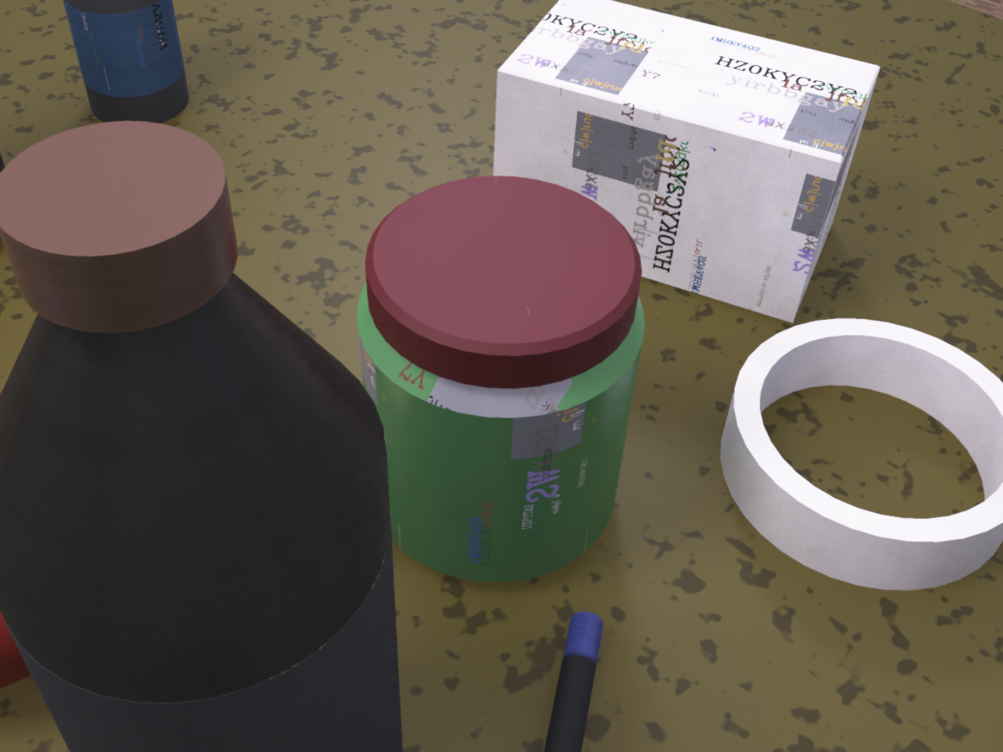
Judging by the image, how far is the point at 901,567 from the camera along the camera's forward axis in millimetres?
326

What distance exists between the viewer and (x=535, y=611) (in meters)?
0.324

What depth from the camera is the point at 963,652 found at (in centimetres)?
32.0

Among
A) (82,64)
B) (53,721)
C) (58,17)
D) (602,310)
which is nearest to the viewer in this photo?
(602,310)

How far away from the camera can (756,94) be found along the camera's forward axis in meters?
0.389

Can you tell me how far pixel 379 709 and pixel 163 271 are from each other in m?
0.114

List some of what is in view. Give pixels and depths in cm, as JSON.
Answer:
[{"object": "bottle", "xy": [182, 473], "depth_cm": 16.1}]

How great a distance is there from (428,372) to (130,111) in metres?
0.269

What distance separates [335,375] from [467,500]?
0.115 meters

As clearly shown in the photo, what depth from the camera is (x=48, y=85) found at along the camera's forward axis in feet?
1.660

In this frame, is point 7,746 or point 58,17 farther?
point 58,17

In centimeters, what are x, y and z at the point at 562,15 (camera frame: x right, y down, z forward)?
(2.3, -13.4, 42.2)

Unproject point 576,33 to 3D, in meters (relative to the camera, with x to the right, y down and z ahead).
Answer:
(0.027, -0.124, 0.413)

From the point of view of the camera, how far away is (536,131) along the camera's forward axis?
1.328 feet

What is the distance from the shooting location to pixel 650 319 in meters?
0.413

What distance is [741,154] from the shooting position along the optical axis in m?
0.376

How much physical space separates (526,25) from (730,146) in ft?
0.713

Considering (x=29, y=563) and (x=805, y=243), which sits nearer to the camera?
(x=29, y=563)
